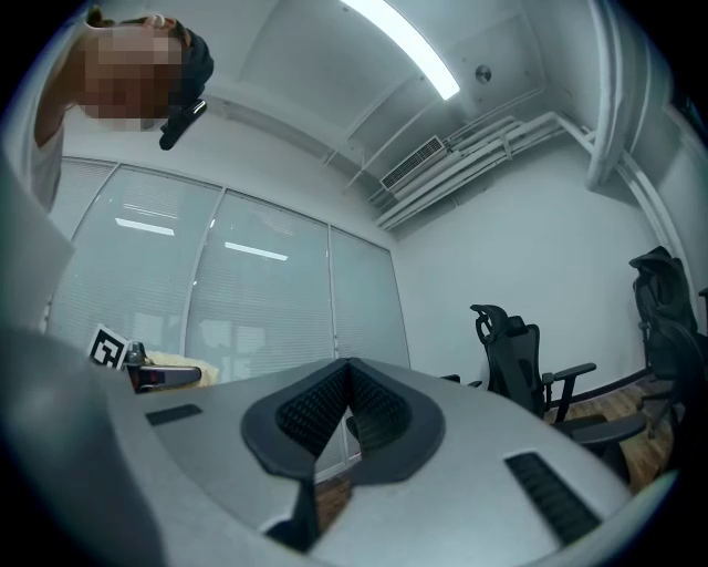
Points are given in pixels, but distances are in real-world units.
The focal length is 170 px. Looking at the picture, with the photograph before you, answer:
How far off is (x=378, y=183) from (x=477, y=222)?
171.7 centimetres

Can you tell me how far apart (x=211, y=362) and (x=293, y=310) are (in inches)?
26.80

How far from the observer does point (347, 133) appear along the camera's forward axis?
1763 millimetres

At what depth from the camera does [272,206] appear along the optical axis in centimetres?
146.1

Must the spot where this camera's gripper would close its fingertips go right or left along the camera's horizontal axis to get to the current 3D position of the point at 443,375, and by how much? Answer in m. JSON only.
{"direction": "right", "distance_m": 1.096}

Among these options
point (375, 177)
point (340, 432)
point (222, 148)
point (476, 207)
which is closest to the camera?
point (340, 432)

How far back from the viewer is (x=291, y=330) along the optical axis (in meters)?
1.20

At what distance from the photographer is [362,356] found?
151.8cm

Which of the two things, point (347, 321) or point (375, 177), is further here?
point (375, 177)

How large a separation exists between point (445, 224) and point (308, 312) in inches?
85.87

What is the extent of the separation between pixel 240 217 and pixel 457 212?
2605mm

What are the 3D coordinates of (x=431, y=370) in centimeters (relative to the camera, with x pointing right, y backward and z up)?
(98.7, -184.7, -113.5)

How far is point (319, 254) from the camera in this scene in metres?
1.63

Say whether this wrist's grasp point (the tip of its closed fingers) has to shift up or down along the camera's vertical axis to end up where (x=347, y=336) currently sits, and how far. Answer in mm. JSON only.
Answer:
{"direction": "down", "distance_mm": 463}

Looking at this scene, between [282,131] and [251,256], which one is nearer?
[251,256]

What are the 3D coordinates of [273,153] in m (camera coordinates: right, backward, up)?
(-1.006, -1.688, 1.602)

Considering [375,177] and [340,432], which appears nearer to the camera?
[340,432]

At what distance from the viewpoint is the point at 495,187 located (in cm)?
163.9

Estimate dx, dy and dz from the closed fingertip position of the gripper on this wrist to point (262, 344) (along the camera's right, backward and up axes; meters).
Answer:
(-0.618, -0.919, -0.390)

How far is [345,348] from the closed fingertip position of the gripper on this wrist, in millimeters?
1447

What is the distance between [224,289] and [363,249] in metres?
1.59

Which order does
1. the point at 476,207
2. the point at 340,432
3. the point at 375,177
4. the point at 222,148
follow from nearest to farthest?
the point at 340,432 < the point at 222,148 < the point at 476,207 < the point at 375,177

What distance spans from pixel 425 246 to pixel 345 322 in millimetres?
1694

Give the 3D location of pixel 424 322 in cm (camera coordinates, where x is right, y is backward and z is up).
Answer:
(95.3, -212.2, -57.2)

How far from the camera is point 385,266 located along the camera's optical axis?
2318 mm

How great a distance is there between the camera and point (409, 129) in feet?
5.62

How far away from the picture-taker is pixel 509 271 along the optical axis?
1.45 metres
